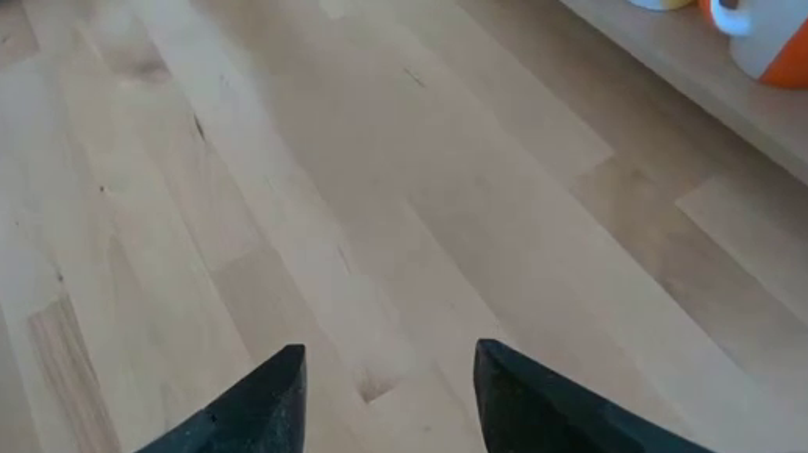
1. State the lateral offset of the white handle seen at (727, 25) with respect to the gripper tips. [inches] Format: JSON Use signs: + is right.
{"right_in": 8.0}
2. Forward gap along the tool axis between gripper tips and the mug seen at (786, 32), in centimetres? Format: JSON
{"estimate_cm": 19.9}
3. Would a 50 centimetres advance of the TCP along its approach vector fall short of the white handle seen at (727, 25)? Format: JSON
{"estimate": false}
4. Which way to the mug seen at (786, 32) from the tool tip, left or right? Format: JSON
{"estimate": "right"}
